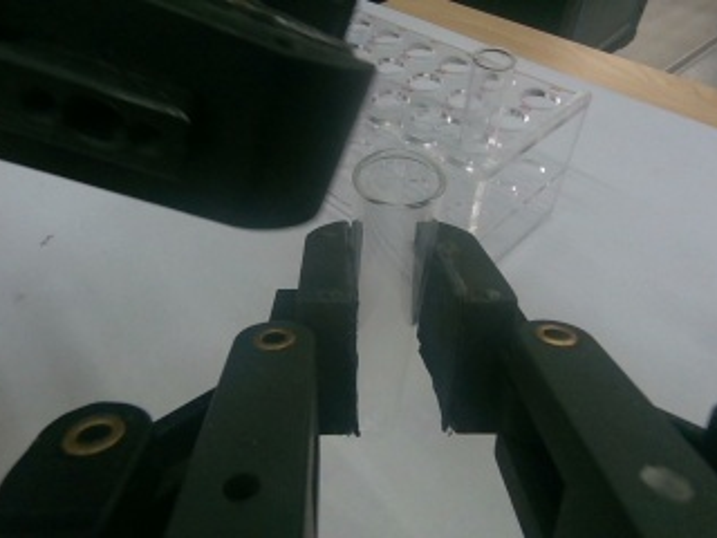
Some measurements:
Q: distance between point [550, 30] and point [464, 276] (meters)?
1.526 m
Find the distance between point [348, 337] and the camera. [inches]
3.0 in
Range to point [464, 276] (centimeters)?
8.2 cm
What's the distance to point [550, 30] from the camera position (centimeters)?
135.5 cm
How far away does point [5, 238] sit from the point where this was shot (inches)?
10.5 in
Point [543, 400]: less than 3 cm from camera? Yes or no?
no
